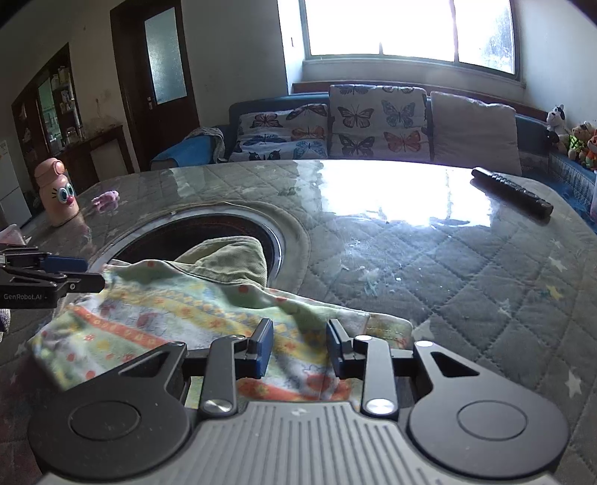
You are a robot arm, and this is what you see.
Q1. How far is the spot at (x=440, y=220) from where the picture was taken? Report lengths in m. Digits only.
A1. 0.306

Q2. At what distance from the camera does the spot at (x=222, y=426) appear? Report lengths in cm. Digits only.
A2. 4.8

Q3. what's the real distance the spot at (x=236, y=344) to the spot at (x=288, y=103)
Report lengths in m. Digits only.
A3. 1.887

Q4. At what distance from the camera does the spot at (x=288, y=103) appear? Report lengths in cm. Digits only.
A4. 164.9

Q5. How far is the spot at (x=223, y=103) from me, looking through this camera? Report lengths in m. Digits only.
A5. 1.838

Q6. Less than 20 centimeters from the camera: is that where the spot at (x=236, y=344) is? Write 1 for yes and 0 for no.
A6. 1

